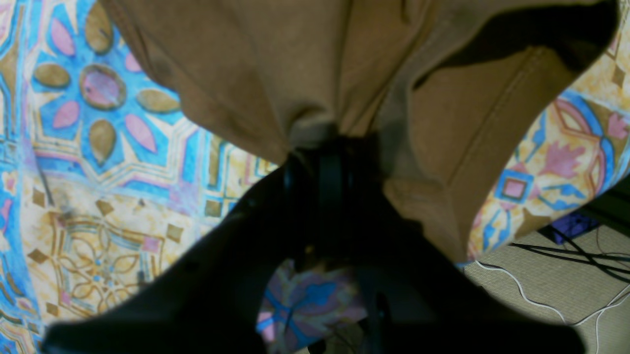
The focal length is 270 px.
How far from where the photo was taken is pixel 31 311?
135 mm

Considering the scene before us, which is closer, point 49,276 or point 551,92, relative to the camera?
point 551,92

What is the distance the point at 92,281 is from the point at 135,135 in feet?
0.26

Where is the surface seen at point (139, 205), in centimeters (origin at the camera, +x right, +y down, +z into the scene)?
(-7.7, 1.1, 11.3)

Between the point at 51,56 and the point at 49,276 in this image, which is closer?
the point at 51,56

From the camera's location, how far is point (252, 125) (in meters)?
0.09

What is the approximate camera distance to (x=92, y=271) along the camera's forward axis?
12.5 centimetres

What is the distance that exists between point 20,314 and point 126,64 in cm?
14.8

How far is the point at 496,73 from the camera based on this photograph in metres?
0.10

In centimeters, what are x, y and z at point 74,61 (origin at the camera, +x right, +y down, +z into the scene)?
(-9.1, -4.4, 9.7)

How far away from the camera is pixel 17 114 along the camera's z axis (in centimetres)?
10.4

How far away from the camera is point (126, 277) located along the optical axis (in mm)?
124

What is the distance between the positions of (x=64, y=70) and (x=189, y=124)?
1.95 inches

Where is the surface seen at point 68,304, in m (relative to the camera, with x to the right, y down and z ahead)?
(-0.127, 0.063, 0.132)

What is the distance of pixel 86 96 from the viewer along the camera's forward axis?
0.10m

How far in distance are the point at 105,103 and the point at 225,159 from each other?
4.9 centimetres

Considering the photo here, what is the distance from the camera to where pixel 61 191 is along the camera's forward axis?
0.370ft

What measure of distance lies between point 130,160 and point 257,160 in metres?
0.05

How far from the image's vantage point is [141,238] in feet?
0.39

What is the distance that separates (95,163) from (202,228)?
0.164 feet
